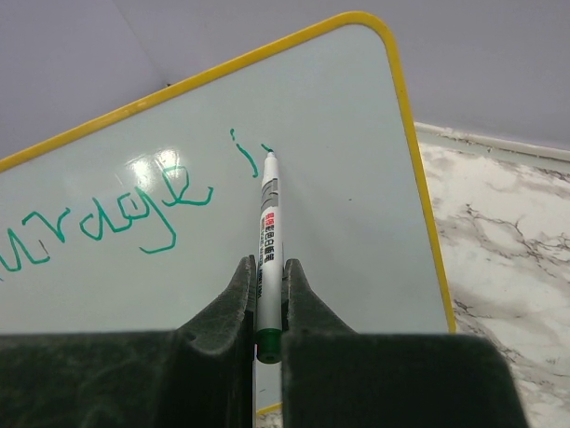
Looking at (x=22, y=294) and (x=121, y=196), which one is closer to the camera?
(x=121, y=196)

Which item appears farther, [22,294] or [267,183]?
[22,294]

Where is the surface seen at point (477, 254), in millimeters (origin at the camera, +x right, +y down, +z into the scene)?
(202, 42, 377)

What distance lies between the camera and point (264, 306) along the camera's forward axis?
0.115 meters

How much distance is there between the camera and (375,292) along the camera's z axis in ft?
0.901

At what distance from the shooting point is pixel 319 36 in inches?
7.59

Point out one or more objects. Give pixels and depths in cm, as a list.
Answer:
- whiteboard (363, 180): 23.2 cm
- marker (269, 235): 15.3 cm

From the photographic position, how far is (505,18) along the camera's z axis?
1.180 feet

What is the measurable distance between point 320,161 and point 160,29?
2.026 ft

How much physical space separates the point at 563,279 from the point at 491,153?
17.7cm

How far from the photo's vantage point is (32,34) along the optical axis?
609mm

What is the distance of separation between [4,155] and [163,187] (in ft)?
1.869

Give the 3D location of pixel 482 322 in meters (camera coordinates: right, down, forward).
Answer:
(0.187, 0.102, 0.336)

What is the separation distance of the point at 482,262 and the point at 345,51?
0.280m

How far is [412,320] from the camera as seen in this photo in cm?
29.0

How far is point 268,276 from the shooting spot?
0.431 feet

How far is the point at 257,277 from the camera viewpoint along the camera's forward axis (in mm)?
133

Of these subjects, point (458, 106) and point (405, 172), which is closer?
point (405, 172)
